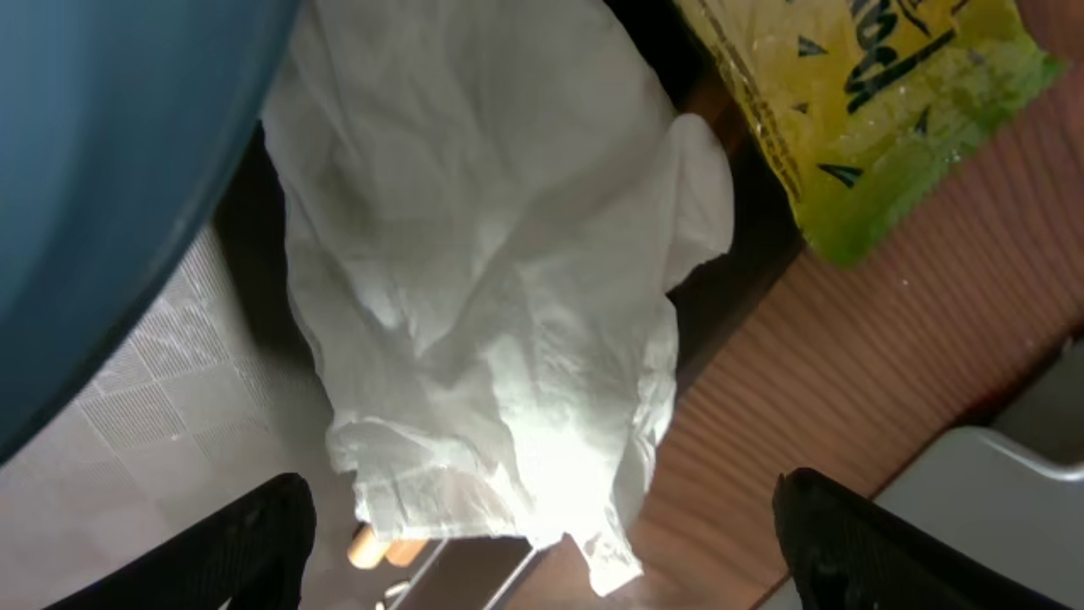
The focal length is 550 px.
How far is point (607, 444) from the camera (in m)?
0.095
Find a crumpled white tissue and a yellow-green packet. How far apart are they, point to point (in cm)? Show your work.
Crumpled white tissue: pixel (492, 305), depth ≈ 8.7 cm
Yellow-green packet: pixel (864, 102), depth ≈ 9.4 cm
Offset across the image ≈ 7.3 cm
Depth offset = 9.4 - 8.7 = 0.7 cm
Total distance = sqrt(offset across the image^2 + depth offset^2) = sqrt(7.3^2 + 0.7^2) = 7.3 cm
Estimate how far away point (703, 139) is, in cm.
8.6
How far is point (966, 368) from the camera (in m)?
0.182
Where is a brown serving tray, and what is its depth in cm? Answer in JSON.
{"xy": [884, 353], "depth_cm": 16.4}
